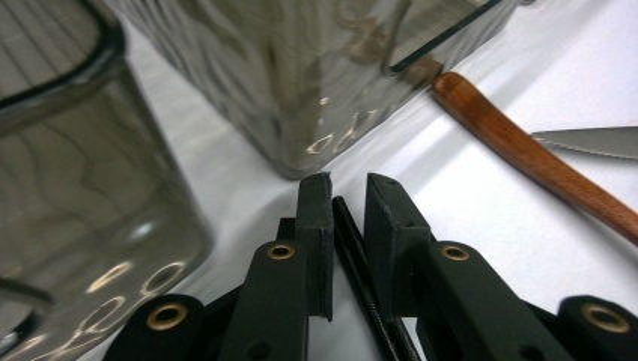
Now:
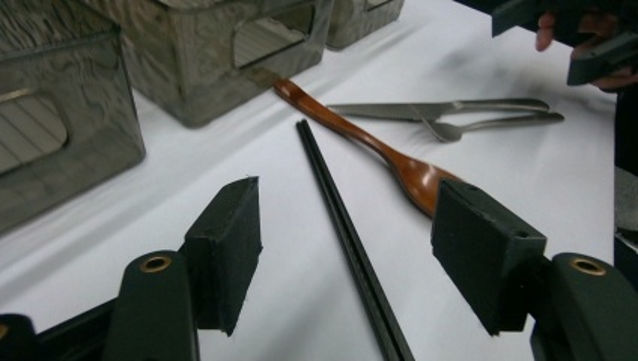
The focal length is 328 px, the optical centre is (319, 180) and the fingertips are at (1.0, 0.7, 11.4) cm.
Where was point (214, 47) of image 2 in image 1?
[362, 44]
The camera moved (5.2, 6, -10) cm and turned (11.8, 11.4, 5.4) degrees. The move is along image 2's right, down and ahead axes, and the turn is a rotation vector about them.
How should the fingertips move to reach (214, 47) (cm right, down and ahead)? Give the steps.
Same point in image 1: (362, 44)
Lens distortion: small
With the camera's turn undone = (362, 44) rotated by (-11.8, -11.4, -5.4) degrees = (287, 118)
Parallax in x = 287 − 214 = 73 px
Pixels from centre = 287 − 319 = -32 px
Depth = (focal length × move right − pixels from centre × move ahead) ÷ parallax = (328 × 5.2 − (-32) × (-10)) ÷ 73 = (1705.6 − 320) ÷ 73 = 1385.6 ÷ 73 = 19.0 cm
Right of the camera = (x − centre x) × depth ÷ focal length = (214 − 319) × 19.0 ÷ 328 = -6.1 cm
Down from the camera = (y − centre y) × depth ÷ focal length = (47 − 180) × 19.0 ÷ 328 = -7.7 cm
Offset = (right, down, depth) − fingertips = (-6.1, -7.7, 19.0) − (1.0, 0.7, 11.4) = (-7.1, -8.4, 7.6) cm
Would the fingertips close on that exact spot? no
